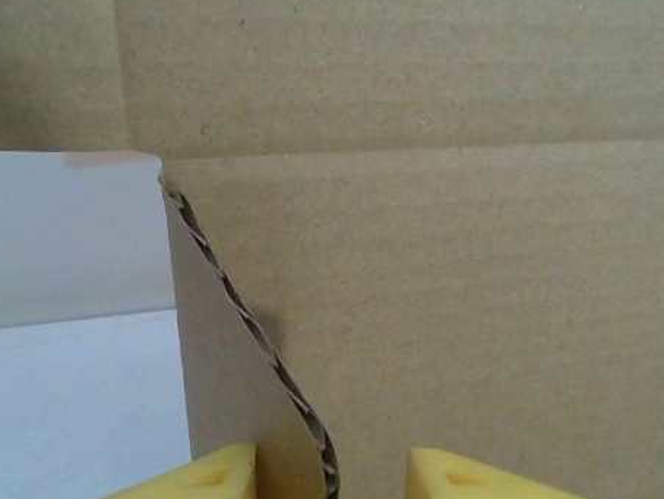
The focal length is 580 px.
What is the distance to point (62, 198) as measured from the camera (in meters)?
0.44

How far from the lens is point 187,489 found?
0.247 feet

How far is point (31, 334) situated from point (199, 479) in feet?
1.32

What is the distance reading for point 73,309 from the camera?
47.1cm

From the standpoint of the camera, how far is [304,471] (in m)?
0.07

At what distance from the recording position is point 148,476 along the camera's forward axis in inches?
11.77

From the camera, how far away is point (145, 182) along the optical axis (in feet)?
1.48

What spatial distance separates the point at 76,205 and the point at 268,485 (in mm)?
407

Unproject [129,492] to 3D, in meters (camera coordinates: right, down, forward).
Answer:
(-0.027, 0.032, 0.074)

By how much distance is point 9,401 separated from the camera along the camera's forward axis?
0.35 meters

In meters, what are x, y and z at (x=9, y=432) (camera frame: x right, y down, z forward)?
(-0.186, 0.106, 0.326)

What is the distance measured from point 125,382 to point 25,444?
0.229 ft

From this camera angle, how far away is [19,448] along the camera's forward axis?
12.43 inches

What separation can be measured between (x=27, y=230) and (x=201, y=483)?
1.384ft

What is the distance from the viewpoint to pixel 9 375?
0.38 metres

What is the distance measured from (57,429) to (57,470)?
0.112ft

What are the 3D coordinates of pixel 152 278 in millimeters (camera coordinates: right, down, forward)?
(-150, 25, 481)

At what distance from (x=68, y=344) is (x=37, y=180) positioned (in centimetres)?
12.4
